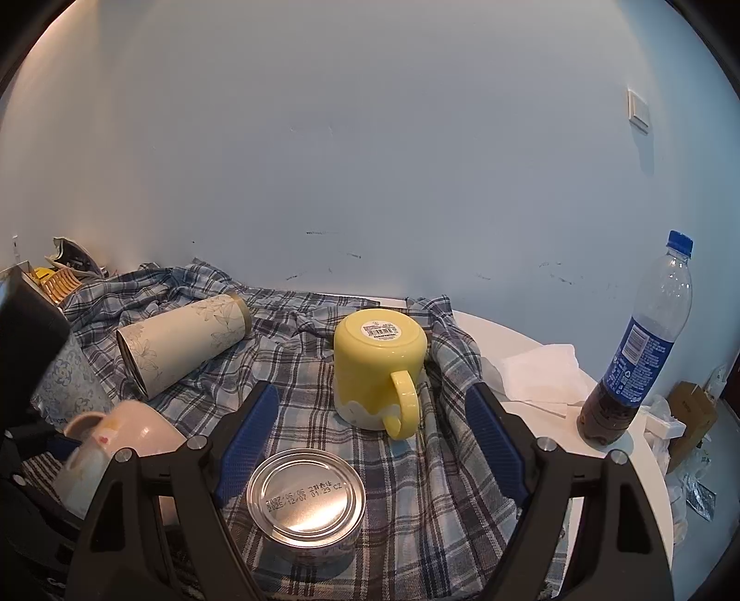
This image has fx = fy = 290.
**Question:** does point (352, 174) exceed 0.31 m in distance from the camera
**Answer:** Yes

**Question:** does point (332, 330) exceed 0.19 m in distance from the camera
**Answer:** Yes

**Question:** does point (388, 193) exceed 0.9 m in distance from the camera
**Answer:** No

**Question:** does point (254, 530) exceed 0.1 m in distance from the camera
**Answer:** Yes

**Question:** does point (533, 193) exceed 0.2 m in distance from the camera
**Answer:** Yes

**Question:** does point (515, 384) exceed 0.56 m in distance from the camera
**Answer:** No

